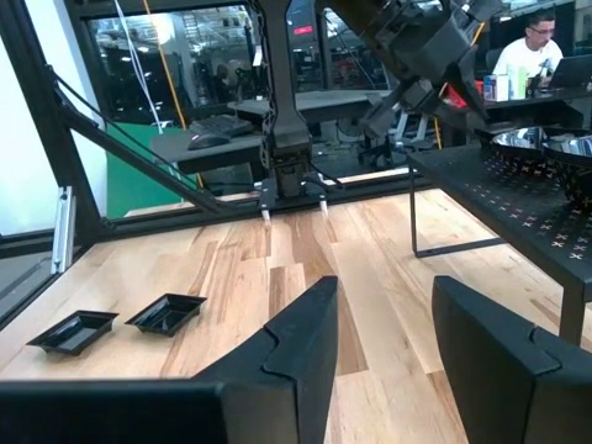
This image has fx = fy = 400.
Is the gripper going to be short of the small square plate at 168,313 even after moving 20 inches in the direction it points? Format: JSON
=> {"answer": false}
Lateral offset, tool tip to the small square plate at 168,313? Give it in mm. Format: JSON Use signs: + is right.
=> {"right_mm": -224}
